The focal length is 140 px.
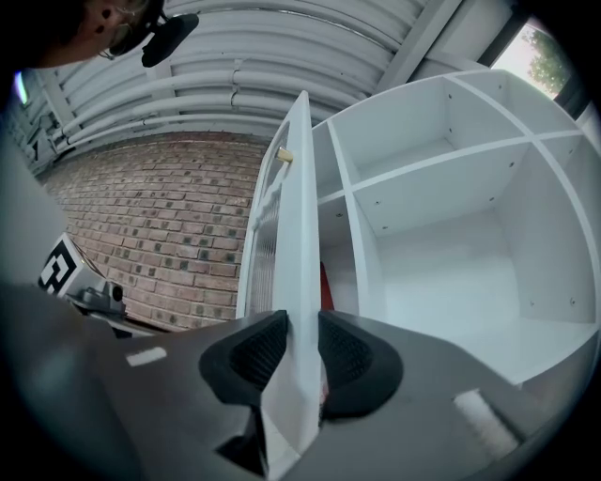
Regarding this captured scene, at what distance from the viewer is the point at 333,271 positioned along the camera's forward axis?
0.458m

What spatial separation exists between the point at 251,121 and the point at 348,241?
3.609 ft

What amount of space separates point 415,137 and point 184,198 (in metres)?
1.063

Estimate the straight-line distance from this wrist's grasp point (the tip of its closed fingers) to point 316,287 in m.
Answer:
0.026

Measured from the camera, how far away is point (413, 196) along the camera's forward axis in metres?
0.226

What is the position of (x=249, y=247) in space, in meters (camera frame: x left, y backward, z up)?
(0.125, -0.341, -0.017)

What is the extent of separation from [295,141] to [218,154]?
90.6cm

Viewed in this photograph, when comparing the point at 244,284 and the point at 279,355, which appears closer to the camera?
the point at 279,355

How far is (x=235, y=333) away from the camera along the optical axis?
65 mm

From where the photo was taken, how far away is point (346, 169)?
0.265 m

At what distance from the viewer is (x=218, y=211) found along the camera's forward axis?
2.117ft

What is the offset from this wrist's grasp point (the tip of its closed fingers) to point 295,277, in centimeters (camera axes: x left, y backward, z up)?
(-0.3, -1.2, 2.2)

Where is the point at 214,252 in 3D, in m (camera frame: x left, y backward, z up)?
(0.378, -0.574, -0.051)

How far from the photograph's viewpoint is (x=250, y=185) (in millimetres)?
750

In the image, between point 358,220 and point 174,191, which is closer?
point 358,220

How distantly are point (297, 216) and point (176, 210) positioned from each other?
78.7 cm

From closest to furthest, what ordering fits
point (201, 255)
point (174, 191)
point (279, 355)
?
point (279, 355) < point (201, 255) < point (174, 191)

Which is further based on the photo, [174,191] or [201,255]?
[174,191]

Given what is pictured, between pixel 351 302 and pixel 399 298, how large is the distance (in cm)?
13.8

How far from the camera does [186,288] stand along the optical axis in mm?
486

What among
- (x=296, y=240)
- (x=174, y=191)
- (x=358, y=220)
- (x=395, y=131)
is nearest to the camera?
(x=296, y=240)

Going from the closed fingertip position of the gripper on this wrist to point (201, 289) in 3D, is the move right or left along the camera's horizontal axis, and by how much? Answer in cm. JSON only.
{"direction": "left", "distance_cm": 40.2}

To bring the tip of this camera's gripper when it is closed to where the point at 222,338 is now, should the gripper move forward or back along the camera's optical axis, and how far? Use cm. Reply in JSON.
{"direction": "back", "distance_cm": 5.0}

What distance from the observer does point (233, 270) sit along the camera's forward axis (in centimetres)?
57.0

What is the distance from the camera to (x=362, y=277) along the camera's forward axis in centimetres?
18.2

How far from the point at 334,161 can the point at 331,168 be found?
3.7 centimetres

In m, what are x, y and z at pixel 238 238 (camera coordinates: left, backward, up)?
(0.286, -0.625, 0.012)
